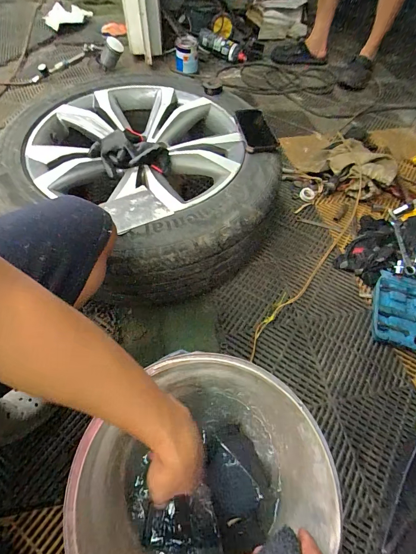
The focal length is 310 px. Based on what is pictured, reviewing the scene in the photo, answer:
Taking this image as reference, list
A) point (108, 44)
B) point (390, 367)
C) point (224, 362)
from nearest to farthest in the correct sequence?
1. point (224, 362)
2. point (390, 367)
3. point (108, 44)

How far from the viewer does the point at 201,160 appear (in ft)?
2.51

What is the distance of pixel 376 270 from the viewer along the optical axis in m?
0.84

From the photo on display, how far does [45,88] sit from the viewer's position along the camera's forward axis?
4.560 feet

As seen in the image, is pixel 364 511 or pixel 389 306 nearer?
pixel 364 511

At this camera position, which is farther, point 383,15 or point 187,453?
point 383,15

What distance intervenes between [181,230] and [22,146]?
0.47m

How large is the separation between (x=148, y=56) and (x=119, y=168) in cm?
97.1

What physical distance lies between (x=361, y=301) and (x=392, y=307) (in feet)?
0.24

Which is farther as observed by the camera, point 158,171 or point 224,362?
point 158,171

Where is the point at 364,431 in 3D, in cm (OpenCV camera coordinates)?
(32.6, 32.2, 64.8)

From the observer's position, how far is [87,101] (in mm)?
889

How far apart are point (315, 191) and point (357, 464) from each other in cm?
78.7

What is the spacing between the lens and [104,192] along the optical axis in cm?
72.5

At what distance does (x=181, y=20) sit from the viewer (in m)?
1.60

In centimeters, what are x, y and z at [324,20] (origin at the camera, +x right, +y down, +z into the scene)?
(50.8, -112.2, 135.9)

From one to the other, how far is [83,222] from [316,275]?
2.084 ft

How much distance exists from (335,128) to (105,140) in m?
0.95

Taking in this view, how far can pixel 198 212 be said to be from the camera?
64.8 cm

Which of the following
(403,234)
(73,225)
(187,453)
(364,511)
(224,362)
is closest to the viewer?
(187,453)

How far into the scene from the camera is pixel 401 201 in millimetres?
1021

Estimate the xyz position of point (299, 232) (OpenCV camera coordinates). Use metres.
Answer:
(0.281, -0.137, 0.953)

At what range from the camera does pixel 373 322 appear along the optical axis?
2.564 feet
